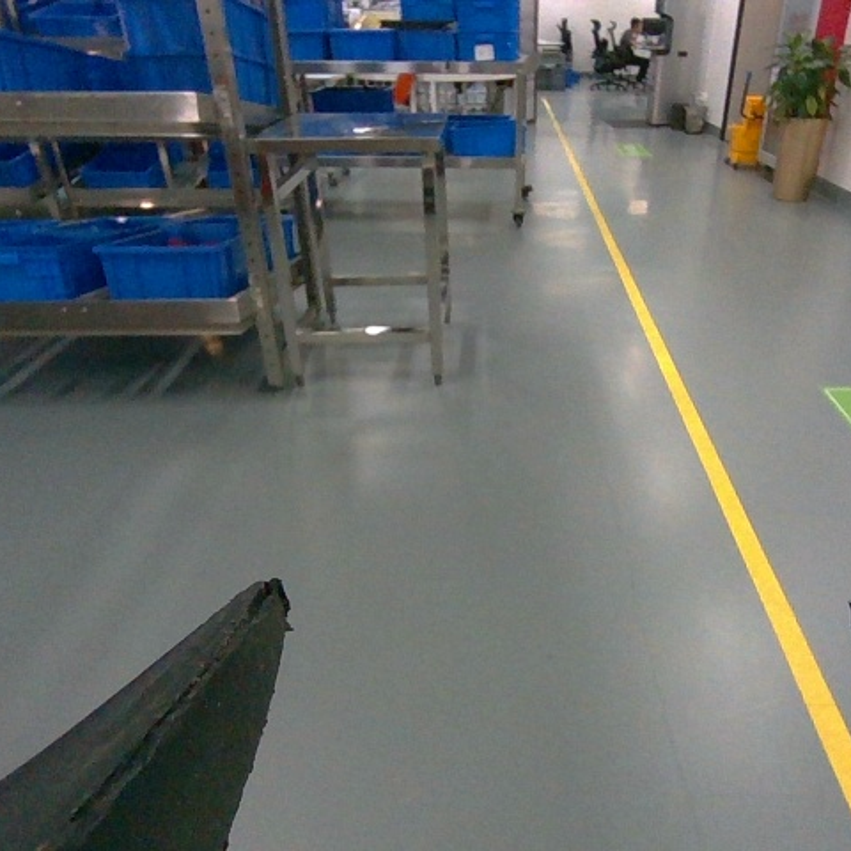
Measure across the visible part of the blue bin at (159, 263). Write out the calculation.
Physical size ≈ 37.9 cm
Edge pixels: (106, 270), (241, 254)
Size in the image = √((241 - 106)² + (270 - 254)²) = 136 px
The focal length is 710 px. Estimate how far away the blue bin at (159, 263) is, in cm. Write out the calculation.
Depth = focal length × physical size / size in the image = 710 × 37.9 / 136 = 197.9 cm
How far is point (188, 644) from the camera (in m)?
0.083
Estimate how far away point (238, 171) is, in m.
1.983
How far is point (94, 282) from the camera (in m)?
2.250
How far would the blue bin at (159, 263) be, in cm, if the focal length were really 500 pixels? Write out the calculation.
Depth = focal length × physical size / size in the image = 500 × 37.9 / 136 = 139.3 cm
